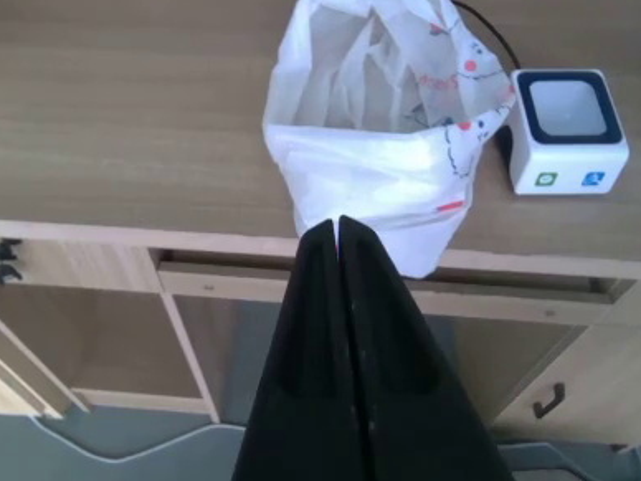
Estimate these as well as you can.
Q: If I drew a straight line from pixel (377,219) to pixel (620,412), how long would it be? Use cm. Roughly is fine. Answer in a sentence.
A: A string stretched from pixel (377,219) to pixel (620,412) would measure 59 centimeters.
Q: depth of pixel (607,457)
Use cm. Roughly is fine. Tell me briefly.
A: The image puts pixel (607,457) at a depth of 97 centimeters.
Q: Please tell me the depth of pixel (377,219) as seen from the camera. Use cm. Roughly is fine. Answer in a sentence.
A: From where the picture was taken, pixel (377,219) is about 40 centimeters away.
Q: Camera distance of pixel (620,412)? Use cm. Roughly is fine. Tell me briefly.
A: The depth at pixel (620,412) is 77 centimeters.
Q: Compute the norm of the vector from pixel (597,151) to pixel (220,400). Use cm. Roughly is fine. Answer in a sentence.
A: The actual distance between pixel (597,151) and pixel (220,400) is close to 75 centimeters.
